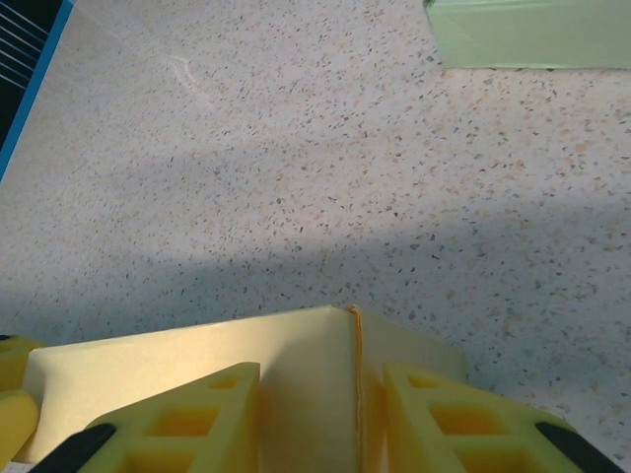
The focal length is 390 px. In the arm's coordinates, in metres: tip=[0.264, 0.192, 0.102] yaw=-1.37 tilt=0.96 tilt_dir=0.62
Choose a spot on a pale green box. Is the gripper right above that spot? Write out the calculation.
Pale green box: at (480, 33)
Going straight down, the gripper lands at: (322, 383)
Offset right in the picture ≈ 0.050 m
Offset up in the picture ≈ 0.156 m
Picture right, in the arm's axes = (cos(yaw), sin(yaw)) = (cos(-1.37), sin(-1.37)) = (0.199, -0.980)
Picture up, in the arm's axes = (-sin(yaw), cos(yaw)) = (0.980, 0.199)
Move = offset right * picture right + offset up * picture up = 0.050 * (0.199, -0.980) + 0.156 * (0.980, 0.199) = (0.163, -0.018) m
Goal = tip + move = (0.264, 0.192) + (0.163, -0.018) = (0.427, 0.174) m
Length of the move = sqrt(0.163^2 + (-0.018)^2) = 0.164 m
Lined up (within 0.02 m)? 0.164 >= 0.02, so no
